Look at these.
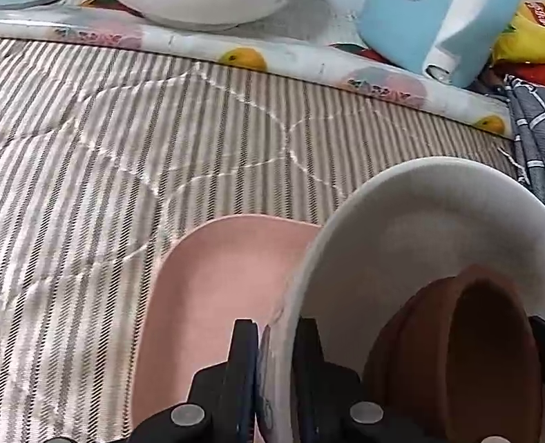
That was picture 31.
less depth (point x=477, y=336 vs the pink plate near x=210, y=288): point x=477, y=336
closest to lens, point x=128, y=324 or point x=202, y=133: point x=128, y=324
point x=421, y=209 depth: 0.127 m
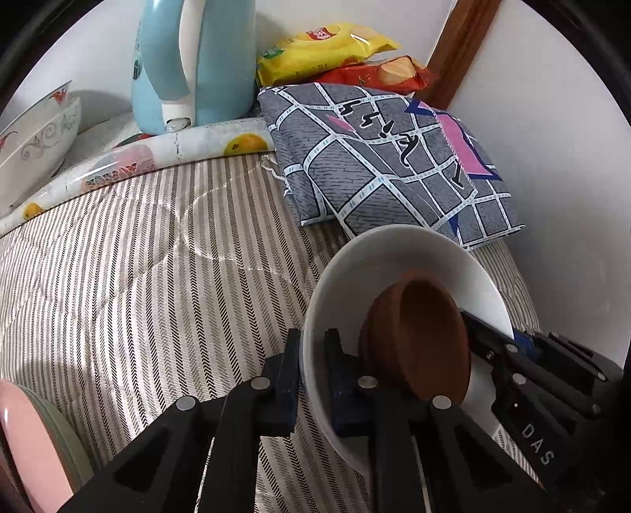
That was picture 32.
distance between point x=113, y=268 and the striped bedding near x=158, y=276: 0.040 m
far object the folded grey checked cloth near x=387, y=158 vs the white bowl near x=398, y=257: the folded grey checked cloth
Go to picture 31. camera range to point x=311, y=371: 0.088 m
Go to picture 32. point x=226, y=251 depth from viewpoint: 0.155 m
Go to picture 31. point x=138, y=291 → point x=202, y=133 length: 0.123 m
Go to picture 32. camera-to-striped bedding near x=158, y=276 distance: 0.136 m
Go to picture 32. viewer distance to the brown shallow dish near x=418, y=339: 0.116 m
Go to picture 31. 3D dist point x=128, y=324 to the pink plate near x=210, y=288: 0.045 m
